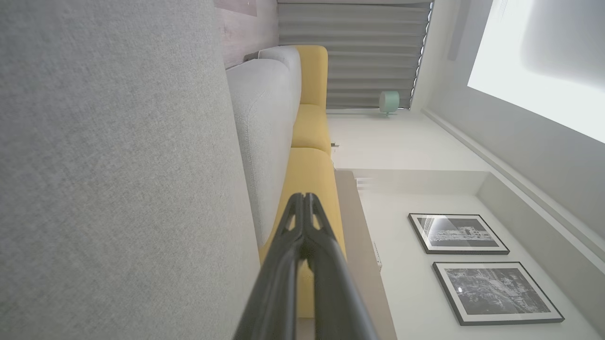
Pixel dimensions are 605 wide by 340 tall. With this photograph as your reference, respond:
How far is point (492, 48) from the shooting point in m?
2.381

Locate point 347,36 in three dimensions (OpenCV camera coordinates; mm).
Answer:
(647, -2084, 3294)

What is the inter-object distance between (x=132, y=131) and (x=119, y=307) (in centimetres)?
12.3

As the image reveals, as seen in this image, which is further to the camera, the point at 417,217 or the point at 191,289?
the point at 417,217

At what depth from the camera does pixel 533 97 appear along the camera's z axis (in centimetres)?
192.0

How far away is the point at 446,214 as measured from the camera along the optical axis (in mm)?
2053

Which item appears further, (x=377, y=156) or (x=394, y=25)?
(x=394, y=25)

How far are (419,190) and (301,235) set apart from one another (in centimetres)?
250.9

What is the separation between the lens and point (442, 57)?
337.2 centimetres

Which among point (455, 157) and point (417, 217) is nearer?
point (417, 217)

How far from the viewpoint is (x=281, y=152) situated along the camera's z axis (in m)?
1.017

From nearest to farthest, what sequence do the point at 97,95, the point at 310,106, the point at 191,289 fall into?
the point at 97,95, the point at 191,289, the point at 310,106

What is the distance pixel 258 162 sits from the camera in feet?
2.335

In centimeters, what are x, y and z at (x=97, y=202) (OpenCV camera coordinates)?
(-12.5, 1.4, 13.6)

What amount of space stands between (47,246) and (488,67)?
3435mm

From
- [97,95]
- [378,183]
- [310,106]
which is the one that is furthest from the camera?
[310,106]

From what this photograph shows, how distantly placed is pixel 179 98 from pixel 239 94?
499 millimetres

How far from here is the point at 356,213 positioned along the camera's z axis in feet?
5.401

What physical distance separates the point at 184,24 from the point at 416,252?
6.297ft

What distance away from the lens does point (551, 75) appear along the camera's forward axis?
171.8 centimetres

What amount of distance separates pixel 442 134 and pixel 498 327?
2.344m

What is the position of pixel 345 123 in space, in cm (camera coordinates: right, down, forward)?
(60.1, -78.7, 320.2)

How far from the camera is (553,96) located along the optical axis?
1.695 meters
